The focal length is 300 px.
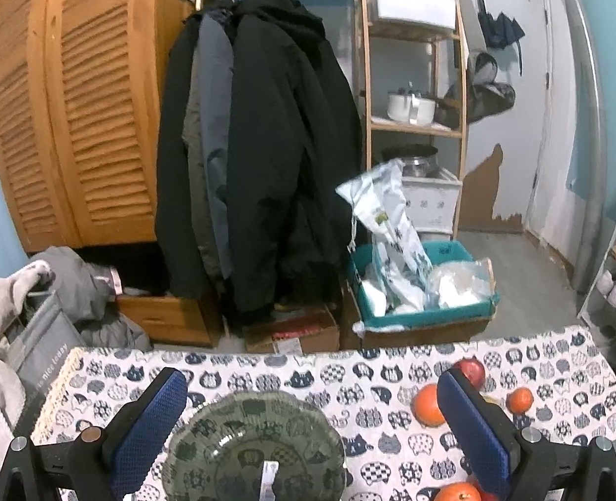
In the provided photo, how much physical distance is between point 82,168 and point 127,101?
0.804 feet

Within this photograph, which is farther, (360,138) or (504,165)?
(504,165)

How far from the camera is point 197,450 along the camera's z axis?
35.3cm

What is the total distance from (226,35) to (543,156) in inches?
74.47

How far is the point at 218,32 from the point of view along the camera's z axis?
0.524 metres

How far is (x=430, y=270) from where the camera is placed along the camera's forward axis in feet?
2.374

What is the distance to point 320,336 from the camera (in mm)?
833

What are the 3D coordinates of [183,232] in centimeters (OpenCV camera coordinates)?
(-28.9, -4.6, 66.1)

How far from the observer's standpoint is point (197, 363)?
1.560ft

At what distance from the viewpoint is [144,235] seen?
75.6 cm

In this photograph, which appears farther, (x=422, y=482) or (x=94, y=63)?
(x=94, y=63)

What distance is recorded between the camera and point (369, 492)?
0.277 meters

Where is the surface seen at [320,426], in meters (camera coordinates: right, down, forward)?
(0.016, 0.232, 0.352)

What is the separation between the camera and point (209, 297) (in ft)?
3.053

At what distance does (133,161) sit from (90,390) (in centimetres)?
54.2

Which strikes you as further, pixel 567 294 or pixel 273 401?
pixel 567 294

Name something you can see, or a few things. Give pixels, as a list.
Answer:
- dark green scalloped glass bowl (254, 471)

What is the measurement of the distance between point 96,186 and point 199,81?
0.423m
